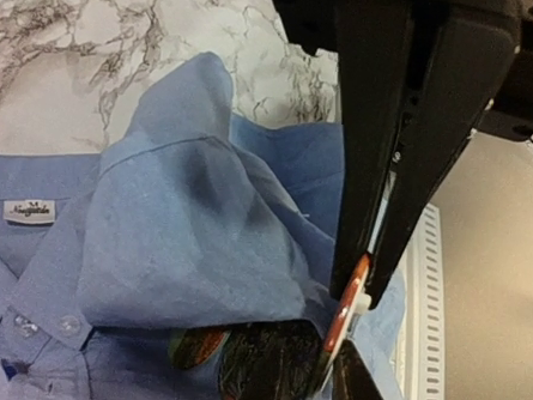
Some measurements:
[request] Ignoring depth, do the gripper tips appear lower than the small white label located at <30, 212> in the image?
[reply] Yes.
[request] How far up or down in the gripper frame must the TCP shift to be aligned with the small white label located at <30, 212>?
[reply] Down 3.5cm.
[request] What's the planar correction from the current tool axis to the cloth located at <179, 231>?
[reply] Left 4.0cm and up 1.4cm.
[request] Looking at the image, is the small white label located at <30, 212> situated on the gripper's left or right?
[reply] Left.
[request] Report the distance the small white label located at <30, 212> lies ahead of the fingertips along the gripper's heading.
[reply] ~10.7cm.
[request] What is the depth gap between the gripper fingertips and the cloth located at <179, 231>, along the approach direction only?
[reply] ~3.5cm.
